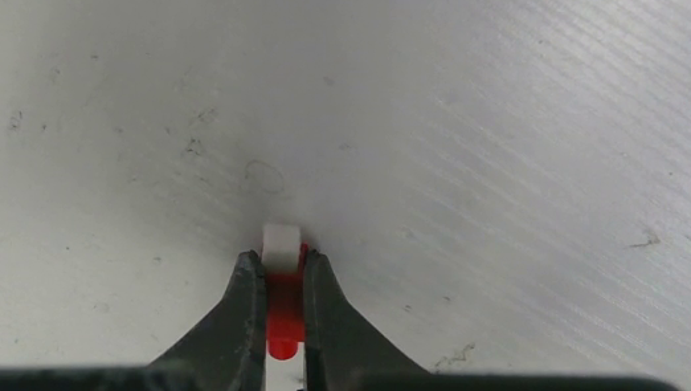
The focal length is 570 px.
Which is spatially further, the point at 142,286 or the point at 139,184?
the point at 142,286

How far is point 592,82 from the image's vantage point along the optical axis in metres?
0.116

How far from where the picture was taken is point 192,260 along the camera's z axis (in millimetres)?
155

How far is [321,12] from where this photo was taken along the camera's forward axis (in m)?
0.114

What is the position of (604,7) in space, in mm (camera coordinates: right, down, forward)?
(47, -34, 108)

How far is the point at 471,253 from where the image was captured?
143mm

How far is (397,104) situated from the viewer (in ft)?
0.403

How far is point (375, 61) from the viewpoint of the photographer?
0.118m

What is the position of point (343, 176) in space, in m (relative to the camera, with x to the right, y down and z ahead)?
(-0.001, -0.004, 0.135)

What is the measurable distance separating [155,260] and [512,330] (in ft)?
0.325

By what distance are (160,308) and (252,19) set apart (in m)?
0.094

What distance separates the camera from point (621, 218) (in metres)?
0.133

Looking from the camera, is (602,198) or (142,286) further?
(142,286)

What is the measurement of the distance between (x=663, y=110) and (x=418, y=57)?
4.9 cm

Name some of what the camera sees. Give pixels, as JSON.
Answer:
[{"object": "red cap", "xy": [283, 316]}]

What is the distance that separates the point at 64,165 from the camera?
142 millimetres

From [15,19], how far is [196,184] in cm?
5.5

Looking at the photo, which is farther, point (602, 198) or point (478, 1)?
point (602, 198)
